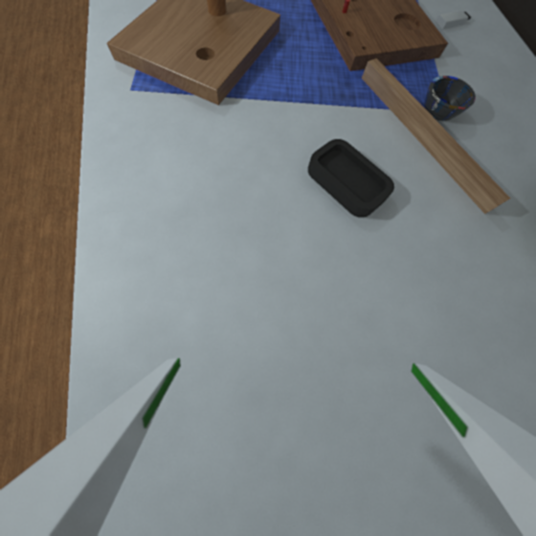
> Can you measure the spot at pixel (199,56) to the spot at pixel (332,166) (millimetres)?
215 millimeters
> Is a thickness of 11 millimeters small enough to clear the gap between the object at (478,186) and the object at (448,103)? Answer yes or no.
Yes
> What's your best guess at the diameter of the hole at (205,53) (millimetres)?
22 millimeters
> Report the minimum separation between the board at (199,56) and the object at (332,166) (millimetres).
130 millimeters
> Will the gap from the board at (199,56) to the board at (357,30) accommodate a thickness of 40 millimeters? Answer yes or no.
Yes
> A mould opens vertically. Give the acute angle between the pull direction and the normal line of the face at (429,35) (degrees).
0 degrees
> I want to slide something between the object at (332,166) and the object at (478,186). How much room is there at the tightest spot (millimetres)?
78 millimeters
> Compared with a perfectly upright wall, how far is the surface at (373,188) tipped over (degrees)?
89 degrees
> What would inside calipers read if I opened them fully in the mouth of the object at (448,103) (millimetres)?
46 millimeters
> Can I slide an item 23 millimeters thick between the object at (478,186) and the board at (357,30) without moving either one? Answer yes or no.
No
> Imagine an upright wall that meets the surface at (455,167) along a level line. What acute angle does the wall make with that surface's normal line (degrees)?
90 degrees
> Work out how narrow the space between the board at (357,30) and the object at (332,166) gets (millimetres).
134 millimeters
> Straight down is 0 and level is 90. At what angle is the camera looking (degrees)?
20 degrees
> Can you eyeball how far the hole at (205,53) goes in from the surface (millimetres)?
10 millimeters
